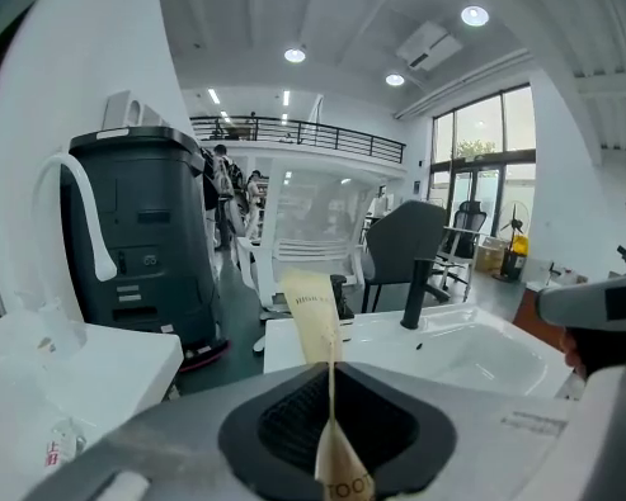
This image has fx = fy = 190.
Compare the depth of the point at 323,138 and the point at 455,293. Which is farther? Checking the point at 323,138 against the point at 455,293, the farther from the camera turns out to be the point at 323,138.
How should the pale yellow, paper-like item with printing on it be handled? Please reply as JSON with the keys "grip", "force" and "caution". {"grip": "pinch it flat between the fingers", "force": "light", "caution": "avoid creasing or tearing it, and keep it away from water"}
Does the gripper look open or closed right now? It looks closed, pinching something thin.
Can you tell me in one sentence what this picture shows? It is a wide-angle view of a bright, high-ceilinged workspace with a white sink, office chairs, a large dark machine or bin and a railed upper level, seen from a gripper in the foreground.
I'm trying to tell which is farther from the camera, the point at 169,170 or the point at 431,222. Measured from the camera, the farther of the point at 169,170 and the point at 431,222 is the point at 431,222.
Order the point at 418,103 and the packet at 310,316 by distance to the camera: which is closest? Of the packet at 310,316 and the point at 418,103, the one nearer the lens is the packet at 310,316.
